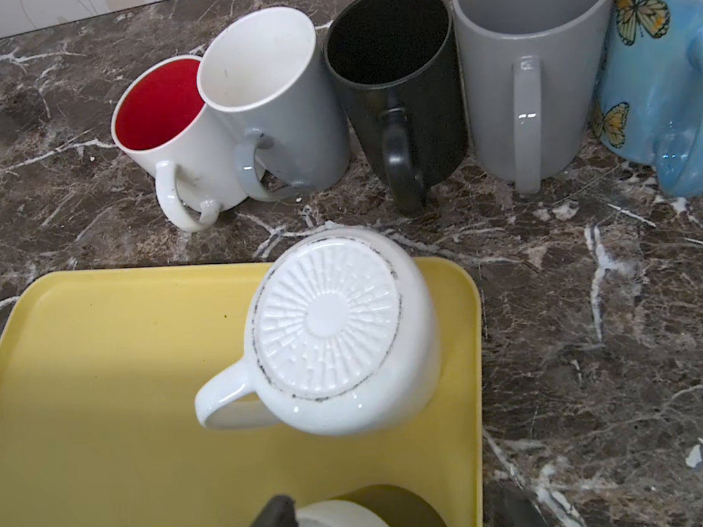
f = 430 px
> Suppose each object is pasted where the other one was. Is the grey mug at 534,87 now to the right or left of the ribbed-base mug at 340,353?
left
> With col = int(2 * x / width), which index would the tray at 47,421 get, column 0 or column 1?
column 0
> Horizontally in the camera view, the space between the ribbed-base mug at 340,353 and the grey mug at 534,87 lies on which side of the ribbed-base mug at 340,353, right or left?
right
